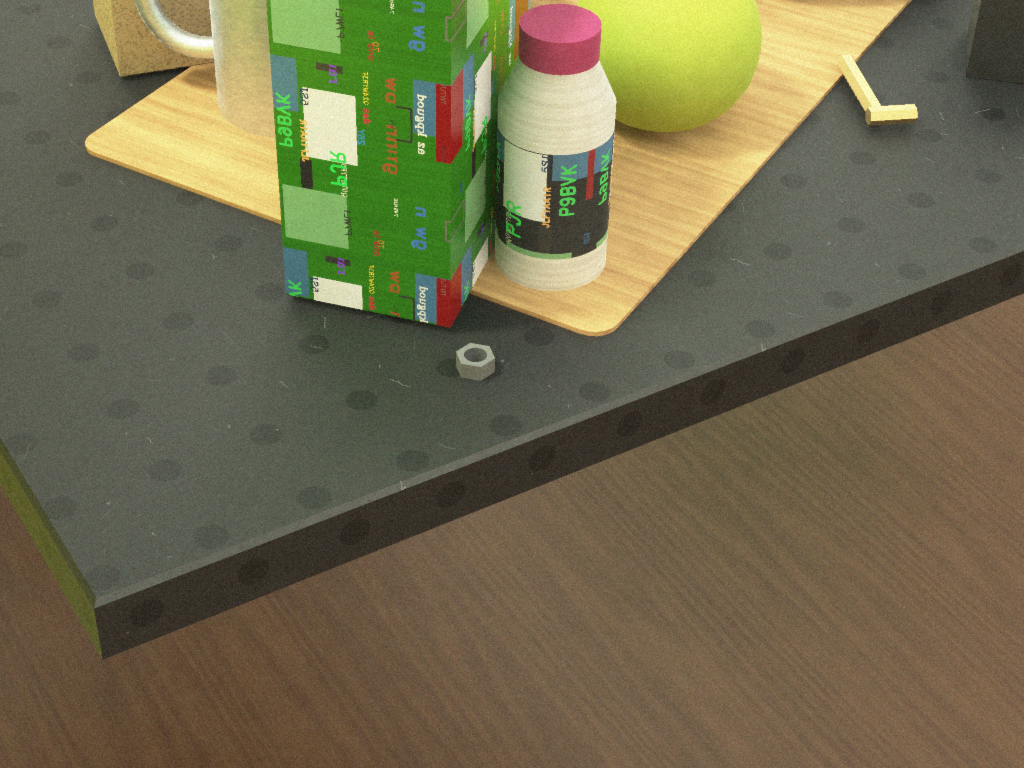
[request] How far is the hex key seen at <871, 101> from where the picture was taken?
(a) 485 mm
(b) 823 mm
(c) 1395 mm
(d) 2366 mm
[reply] b
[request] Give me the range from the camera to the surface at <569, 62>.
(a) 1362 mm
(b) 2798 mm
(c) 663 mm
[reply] c
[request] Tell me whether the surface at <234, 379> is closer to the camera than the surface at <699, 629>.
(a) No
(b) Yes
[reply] b
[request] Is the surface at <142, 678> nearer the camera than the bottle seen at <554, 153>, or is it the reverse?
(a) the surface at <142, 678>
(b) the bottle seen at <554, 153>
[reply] b
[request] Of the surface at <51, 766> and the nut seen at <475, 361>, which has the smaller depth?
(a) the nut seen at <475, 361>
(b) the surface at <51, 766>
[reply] a
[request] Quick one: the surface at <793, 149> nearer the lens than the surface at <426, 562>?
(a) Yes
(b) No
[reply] a
